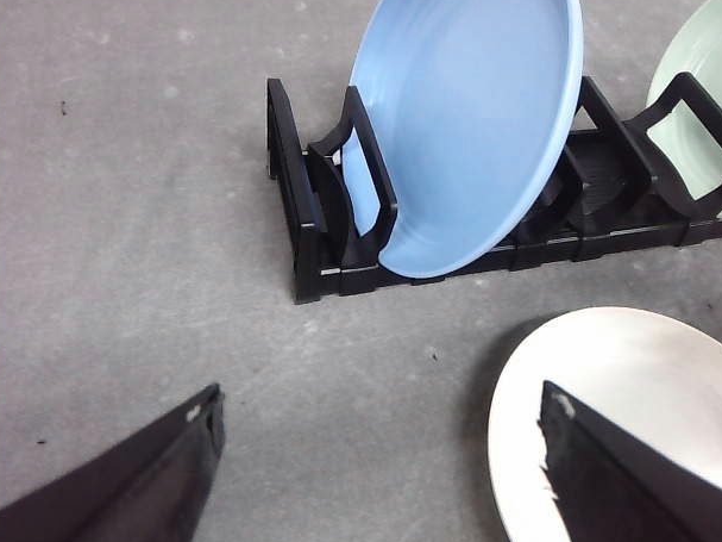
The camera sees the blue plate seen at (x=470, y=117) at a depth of 0.320 m.
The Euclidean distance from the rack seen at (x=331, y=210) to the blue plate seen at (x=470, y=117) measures 0.112 m.
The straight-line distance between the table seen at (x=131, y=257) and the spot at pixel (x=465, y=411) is 0.231 m.
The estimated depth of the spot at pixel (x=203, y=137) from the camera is 0.420 m.
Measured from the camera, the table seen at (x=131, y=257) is 0.353 m away.
